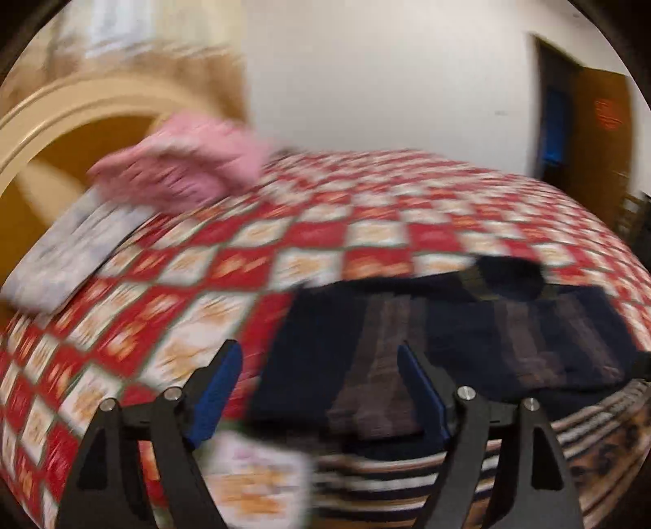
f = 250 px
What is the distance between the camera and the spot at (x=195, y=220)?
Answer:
The spot at (x=195, y=220) sits about 18.9 inches away.
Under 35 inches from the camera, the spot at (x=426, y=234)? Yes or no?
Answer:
Yes
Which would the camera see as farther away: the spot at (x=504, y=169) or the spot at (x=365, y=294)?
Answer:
The spot at (x=504, y=169) sits farther back.
